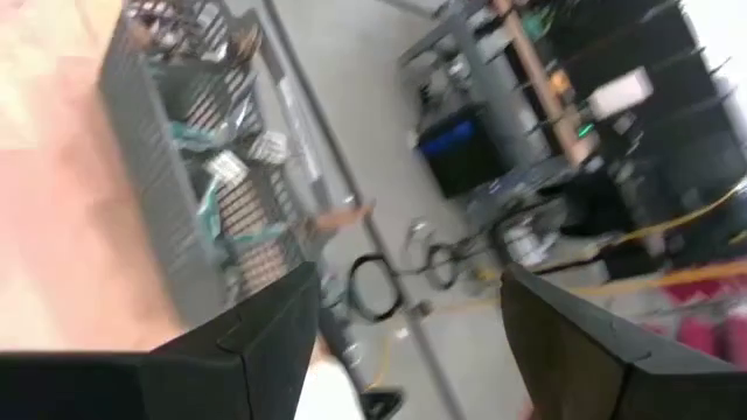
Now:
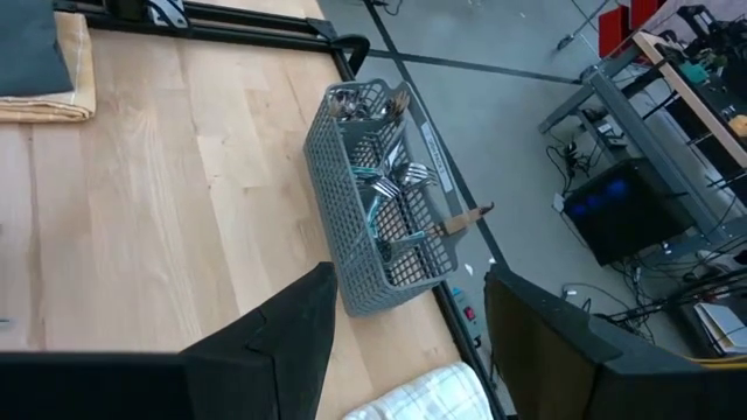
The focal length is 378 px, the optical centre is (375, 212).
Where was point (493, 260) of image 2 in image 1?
[350, 199]
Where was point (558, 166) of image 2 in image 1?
[413, 102]
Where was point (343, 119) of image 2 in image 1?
[157, 56]
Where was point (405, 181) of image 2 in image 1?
[256, 158]
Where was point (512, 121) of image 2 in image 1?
[373, 51]
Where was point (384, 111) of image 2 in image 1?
[224, 50]
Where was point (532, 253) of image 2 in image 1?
[387, 190]
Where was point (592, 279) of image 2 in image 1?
[435, 213]
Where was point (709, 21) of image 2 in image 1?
out of view
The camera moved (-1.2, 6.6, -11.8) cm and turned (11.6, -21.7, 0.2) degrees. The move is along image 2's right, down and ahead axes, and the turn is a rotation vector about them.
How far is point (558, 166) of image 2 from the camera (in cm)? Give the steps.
Match in image 1: (413, 102)
Lens distortion: small
With the camera's turn undone = (413, 102) rotated by (-11.6, 21.7, -0.2) degrees = (567, 174)
Parallax in x = 567 − 558 = 9 px, too small to triangulate
Depth by eye ≈ 259.8 cm
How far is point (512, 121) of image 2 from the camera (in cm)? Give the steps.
Match in image 1: (373, 51)
Lens distortion: small
With the camera's turn undone = (373, 51) rotated by (-11.6, 21.7, -0.2) degrees = (518, 128)
Parallax in y = 128 − 121 = 7 px, too small to triangulate
Depth by eye ≈ 264.4 cm
